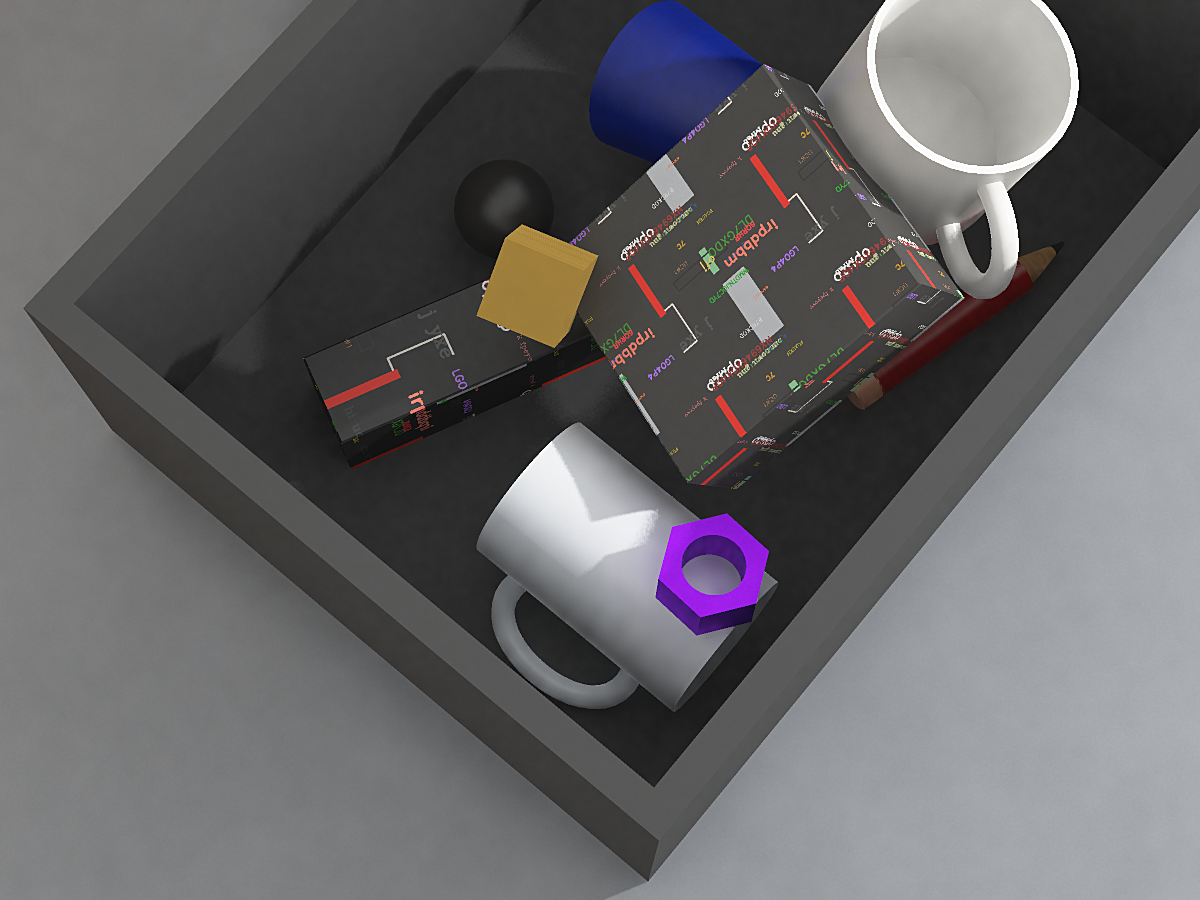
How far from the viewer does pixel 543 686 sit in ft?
3.327

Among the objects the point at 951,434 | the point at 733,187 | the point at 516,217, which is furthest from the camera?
the point at 516,217

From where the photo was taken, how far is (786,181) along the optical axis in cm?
92.5

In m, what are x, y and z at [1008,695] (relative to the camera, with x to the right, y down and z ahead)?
(0.171, 0.103, 1.025)

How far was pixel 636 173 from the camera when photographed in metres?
1.081

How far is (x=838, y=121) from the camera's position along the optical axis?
94.8cm

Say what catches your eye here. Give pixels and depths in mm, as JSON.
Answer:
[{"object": "cube", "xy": [537, 285], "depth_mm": 938}, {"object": "marker", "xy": [952, 328], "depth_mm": 1046}]

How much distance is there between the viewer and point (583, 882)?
3.297 feet

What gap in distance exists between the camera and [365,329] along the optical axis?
1.062 metres

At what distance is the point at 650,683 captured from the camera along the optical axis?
969mm

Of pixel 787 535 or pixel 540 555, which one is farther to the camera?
pixel 787 535

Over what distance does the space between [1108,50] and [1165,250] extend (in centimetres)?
9.7

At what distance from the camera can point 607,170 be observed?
1.081 meters

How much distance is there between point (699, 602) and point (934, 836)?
164 millimetres

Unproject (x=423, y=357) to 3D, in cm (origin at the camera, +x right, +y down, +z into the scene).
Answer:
(-7.3, -3.8, 101.2)

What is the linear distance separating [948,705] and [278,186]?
351 mm

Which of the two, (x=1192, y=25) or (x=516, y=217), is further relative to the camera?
(x=516, y=217)

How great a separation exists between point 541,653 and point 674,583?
0.113 metres
